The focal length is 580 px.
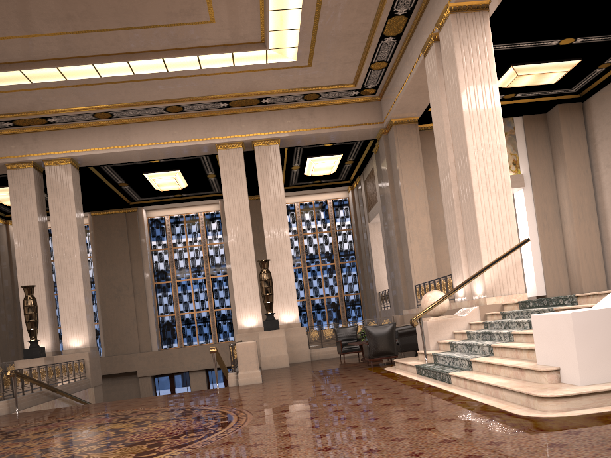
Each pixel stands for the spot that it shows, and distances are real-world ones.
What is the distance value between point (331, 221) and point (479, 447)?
806 inches

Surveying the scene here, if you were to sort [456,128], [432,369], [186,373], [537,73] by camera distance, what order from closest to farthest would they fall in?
[432,369]
[456,128]
[537,73]
[186,373]

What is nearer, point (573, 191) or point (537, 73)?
point (537, 73)

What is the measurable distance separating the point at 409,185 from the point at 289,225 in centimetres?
863

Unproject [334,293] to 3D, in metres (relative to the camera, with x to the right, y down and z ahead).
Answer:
(1.19, 2.63, 23.76)

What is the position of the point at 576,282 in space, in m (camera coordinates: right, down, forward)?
(7.68, 1.52, 16.43)

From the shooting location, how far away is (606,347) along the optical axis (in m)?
5.14

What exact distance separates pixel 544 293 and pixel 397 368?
27.0 ft

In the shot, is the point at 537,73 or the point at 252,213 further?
the point at 252,213

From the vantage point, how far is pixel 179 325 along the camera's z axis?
23146 millimetres

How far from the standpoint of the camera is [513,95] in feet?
53.5

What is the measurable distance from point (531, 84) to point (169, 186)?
11867mm

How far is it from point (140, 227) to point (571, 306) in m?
18.8

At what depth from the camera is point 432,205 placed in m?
17.0

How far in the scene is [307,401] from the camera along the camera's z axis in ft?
24.1

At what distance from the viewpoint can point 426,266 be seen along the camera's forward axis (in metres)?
16.0

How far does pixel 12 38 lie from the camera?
490 inches

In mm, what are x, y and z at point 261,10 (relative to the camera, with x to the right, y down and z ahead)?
(-901, -4390, 12527)

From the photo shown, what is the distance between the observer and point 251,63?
14.5 meters

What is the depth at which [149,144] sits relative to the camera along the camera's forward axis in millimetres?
16624

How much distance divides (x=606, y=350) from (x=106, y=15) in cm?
1086

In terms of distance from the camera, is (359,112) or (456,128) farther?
(359,112)

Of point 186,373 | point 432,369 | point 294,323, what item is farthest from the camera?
point 186,373
